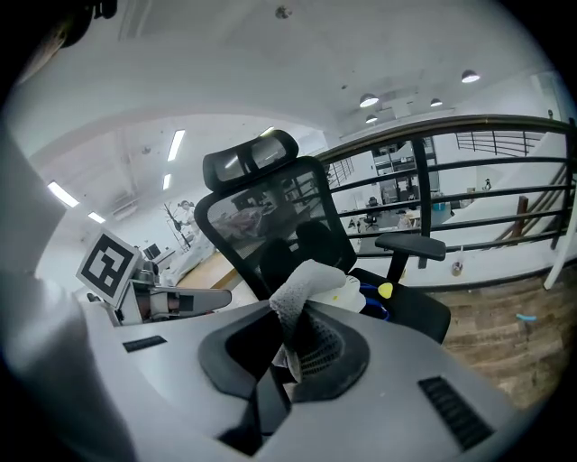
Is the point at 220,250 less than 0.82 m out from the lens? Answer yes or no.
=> Yes.
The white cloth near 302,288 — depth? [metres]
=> 0.092 m.
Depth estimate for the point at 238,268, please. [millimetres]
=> 434 mm.
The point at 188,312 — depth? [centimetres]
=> 13.3 cm.
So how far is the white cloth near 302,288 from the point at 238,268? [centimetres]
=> 39.5 cm.
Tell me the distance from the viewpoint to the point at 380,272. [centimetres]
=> 90.5 cm.
